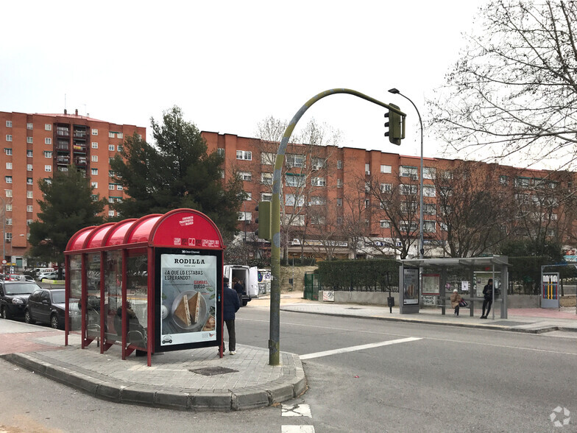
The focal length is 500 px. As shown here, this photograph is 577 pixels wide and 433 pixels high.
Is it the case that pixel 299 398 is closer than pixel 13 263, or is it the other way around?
pixel 299 398

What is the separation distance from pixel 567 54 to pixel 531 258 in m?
13.8

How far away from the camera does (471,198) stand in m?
29.7

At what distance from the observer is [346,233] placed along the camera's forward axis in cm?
4416

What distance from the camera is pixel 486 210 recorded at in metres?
29.0

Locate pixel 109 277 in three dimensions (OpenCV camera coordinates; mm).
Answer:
(-3695, 1267, 10297)

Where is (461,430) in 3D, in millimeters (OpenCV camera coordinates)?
(2053, 2532, 5914)

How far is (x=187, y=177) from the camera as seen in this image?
40750 millimetres

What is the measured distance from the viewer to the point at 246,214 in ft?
209

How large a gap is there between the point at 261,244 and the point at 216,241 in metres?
48.3

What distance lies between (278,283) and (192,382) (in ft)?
8.24

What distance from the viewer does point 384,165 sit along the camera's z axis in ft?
250

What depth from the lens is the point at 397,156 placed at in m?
77.6

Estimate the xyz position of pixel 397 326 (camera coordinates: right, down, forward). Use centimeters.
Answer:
(400, 406, 1841)

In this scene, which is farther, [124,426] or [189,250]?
[189,250]

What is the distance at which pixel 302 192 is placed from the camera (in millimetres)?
53625

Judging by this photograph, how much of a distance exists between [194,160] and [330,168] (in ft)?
52.8

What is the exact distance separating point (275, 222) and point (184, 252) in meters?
1.78

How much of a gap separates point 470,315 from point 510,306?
5919 millimetres

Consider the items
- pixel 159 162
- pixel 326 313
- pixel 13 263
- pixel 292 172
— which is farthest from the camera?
pixel 13 263

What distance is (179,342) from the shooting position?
29.8 feet

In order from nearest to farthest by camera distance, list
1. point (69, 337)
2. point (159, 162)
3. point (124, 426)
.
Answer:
1. point (124, 426)
2. point (69, 337)
3. point (159, 162)

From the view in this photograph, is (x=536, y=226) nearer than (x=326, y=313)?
No
